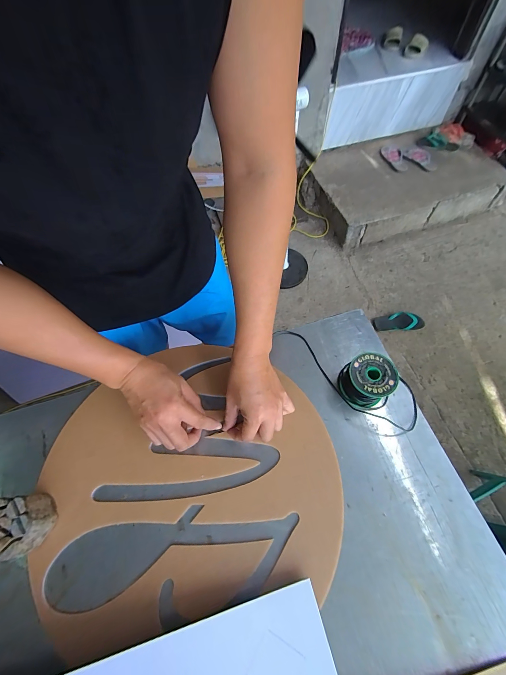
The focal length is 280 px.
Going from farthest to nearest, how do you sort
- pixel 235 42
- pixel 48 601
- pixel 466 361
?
pixel 466 361 > pixel 48 601 > pixel 235 42

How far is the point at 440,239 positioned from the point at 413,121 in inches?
29.81

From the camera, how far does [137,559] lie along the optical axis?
1.268 feet

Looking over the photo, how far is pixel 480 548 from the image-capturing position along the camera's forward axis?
0.371 m

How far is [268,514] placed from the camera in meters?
0.395

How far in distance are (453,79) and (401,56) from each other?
12.20 inches

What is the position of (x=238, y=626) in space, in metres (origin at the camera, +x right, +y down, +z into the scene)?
(-0.017, 0.344, 0.335)

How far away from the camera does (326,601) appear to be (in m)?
0.353

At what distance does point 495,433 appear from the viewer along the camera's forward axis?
113.6 cm

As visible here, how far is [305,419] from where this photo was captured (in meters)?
0.452

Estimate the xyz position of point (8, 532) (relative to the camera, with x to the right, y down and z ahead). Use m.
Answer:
(-0.312, 0.248, 0.360)

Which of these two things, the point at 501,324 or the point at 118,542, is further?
the point at 501,324

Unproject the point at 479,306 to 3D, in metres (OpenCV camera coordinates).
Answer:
(1.133, -0.156, 1.407)

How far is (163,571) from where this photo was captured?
0.375m

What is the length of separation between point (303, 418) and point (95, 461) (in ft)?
1.095

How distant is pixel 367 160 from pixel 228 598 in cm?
201.2

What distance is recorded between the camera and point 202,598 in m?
0.357

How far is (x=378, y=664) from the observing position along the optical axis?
1.071 ft

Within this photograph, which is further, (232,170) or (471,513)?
(471,513)

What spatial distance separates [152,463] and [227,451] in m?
0.117

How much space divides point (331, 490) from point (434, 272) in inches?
58.36

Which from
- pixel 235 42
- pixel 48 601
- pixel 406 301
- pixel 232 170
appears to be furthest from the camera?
pixel 406 301
